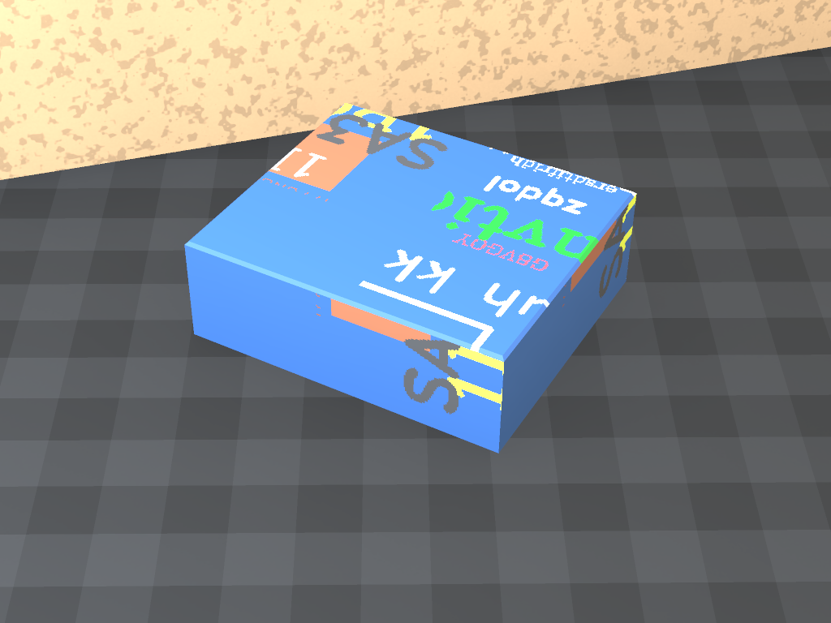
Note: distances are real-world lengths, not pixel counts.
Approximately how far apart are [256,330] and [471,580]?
8.4 cm

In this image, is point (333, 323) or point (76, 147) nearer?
point (333, 323)

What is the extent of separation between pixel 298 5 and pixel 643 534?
177mm

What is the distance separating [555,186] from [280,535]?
0.11 meters

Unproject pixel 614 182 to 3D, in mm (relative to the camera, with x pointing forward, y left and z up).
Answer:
(429, -55, 36)

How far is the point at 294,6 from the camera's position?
1.369ft

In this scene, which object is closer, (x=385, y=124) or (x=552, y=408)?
(x=552, y=408)

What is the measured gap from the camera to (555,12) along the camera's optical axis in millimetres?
444

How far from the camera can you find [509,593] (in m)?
0.32

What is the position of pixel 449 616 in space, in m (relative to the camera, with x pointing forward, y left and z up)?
(0.310, -0.007, -0.061)

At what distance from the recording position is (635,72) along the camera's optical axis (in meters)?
0.47

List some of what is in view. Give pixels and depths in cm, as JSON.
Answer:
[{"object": "box", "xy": [413, 271], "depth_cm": 35.0}]

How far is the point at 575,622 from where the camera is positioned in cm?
30.9

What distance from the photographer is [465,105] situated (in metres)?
0.46

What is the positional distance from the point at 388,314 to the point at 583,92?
154 mm

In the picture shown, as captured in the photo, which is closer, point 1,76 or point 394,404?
point 394,404

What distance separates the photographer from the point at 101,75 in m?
0.41

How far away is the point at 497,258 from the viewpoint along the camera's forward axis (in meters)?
0.35
